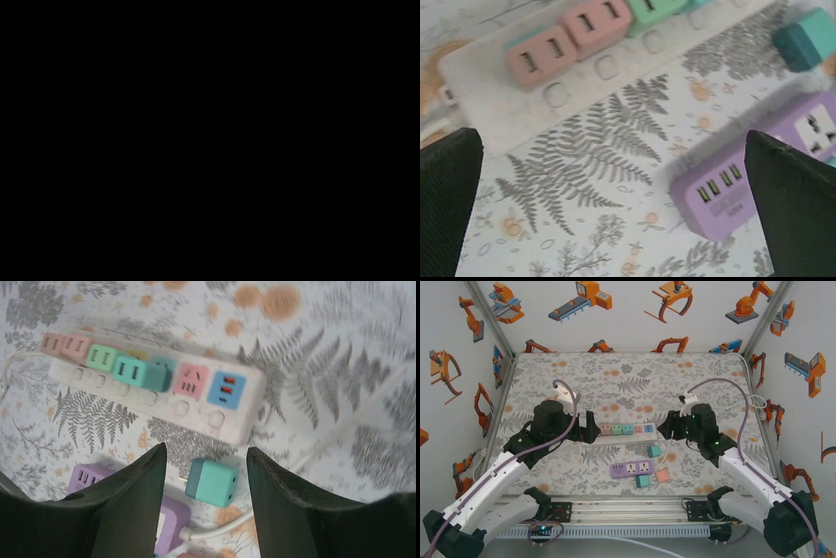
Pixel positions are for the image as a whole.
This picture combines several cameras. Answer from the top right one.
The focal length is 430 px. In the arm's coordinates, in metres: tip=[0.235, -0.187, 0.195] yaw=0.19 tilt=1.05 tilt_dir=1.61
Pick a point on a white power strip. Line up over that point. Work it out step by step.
White power strip: at (492, 107)
Where the gripper would land: (553, 146)
Gap right in the picture ≈ -0.045 m
Gap up in the picture ≈ 0.025 m
Picture right, in the arm's axes = (cos(yaw), sin(yaw)) = (cos(0.19), sin(0.19)) = (0.982, 0.189)
Picture up, in the arm's axes = (-sin(yaw), cos(yaw)) = (-0.189, 0.982)
Move = gap right * picture right + gap up * picture up = -0.045 * (0.982, 0.189) + 0.025 * (-0.189, 0.982) = (-0.049, 0.016) m
Target = tip + move = (0.235, -0.187) + (-0.049, 0.016) = (0.186, -0.171) m
Distance to move = sqrt((-0.049)^2 + 0.016^2) = 0.052 m
Lined up already (within 0.02 m)? 0.052 >= 0.02, so no
